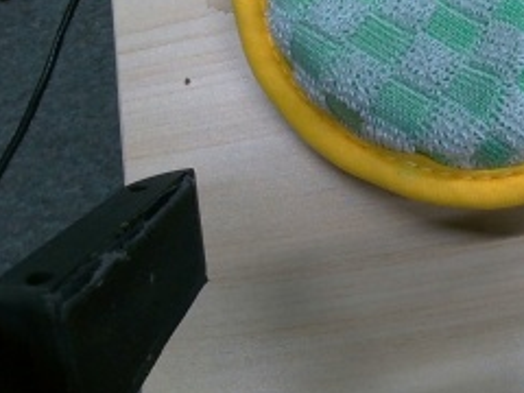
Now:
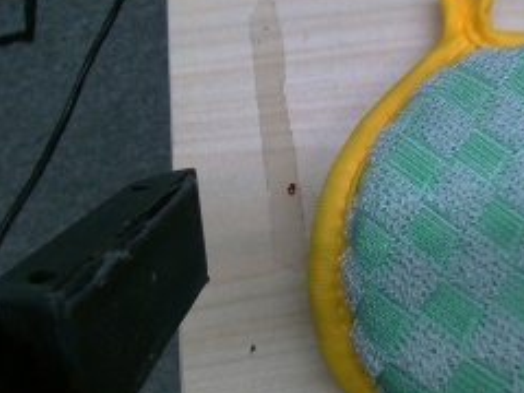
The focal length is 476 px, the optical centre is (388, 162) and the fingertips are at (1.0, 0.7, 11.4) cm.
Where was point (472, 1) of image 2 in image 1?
out of view
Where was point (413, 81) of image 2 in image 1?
out of view
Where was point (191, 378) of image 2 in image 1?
[127, 109]
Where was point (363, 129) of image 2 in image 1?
out of view
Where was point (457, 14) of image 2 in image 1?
out of view
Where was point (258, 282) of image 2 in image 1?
[191, 25]
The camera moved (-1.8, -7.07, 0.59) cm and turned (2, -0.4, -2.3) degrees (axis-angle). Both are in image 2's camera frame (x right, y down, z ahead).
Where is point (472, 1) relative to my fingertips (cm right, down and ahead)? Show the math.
Same point in image 1: out of view, so can't triangulate
Depth ~ 14.6 cm
Right of the camera = (x - centre x) * depth / focal length = (472 - 388) * 14.6 / 476 = 2.6 cm
Down from the camera = (y - centre y) * depth / focal length = (1 - 162) * 14.6 / 476 = -4.9 cm
From the fingertips = (right, down, depth) - fingertips = (2.6, -4.9, 14.6) - (1.0, 0.7, 11.4) = (1.6, -5.6, 3.2) cm
Between the fingers? no
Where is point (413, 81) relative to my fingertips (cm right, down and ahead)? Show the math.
Same point in image 1: out of view, so can't triangulate
Depth ~ 13.1 cm
Right of the camera = (x - centre x) * depth / focal length = (413 - 388) * 13.1 / 476 = 0.7 cm
Down from the camera = (y - centre y) * depth / focal length = (81 - 162) * 13.1 / 476 = -2.2 cm
From the fingertips = (right, down, depth) - fingertips = (0.7, -2.2, 13.1) - (1.0, 0.7, 11.4) = (-0.3, -2.9, 1.7) cm
Between the fingers? no
